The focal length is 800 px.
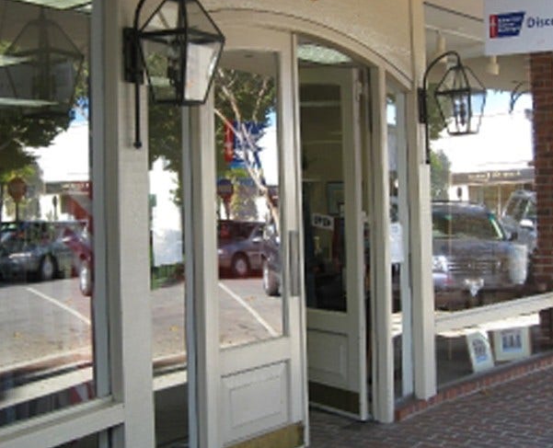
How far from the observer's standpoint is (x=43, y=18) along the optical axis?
4152mm

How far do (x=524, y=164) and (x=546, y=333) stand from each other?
1706 millimetres

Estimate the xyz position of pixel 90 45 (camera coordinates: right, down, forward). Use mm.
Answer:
(-911, -875, 3897)

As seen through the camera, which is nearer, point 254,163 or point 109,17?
point 109,17

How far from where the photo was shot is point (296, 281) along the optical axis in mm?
4942

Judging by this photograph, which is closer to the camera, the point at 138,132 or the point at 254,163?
the point at 138,132

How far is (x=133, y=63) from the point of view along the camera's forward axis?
12.6ft

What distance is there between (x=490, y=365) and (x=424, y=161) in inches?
82.5

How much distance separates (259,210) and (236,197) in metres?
0.25

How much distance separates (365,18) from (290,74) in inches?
38.2

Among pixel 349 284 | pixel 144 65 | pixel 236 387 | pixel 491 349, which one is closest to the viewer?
pixel 144 65

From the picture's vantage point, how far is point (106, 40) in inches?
152

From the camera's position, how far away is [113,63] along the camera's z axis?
3826mm

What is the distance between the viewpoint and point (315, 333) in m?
6.04

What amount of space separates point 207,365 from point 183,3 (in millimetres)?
1897

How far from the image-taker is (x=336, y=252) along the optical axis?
601 cm

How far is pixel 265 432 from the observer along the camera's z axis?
15.7ft

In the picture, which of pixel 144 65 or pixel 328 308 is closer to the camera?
pixel 144 65

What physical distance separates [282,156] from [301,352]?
1227 mm

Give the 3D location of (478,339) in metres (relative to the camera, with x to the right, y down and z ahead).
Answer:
(1.77, 1.02, 7.06)

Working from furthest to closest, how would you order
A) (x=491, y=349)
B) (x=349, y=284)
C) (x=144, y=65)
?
1. (x=491, y=349)
2. (x=349, y=284)
3. (x=144, y=65)

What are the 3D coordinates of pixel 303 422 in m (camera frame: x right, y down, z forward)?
(0.17, 1.25, 5.06)

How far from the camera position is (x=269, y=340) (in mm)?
4798
